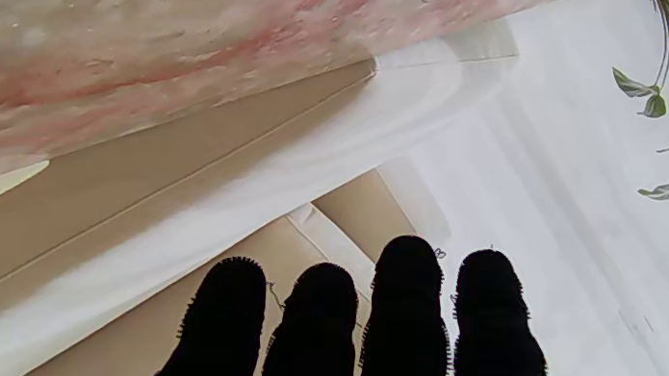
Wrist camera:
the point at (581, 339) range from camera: 0.666 m
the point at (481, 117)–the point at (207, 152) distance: 0.369 m
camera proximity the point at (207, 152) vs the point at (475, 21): the point at (207, 152)
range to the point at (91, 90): 0.396 m
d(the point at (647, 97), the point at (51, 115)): 0.849 m
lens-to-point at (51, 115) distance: 0.409 m
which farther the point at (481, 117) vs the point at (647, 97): the point at (647, 97)
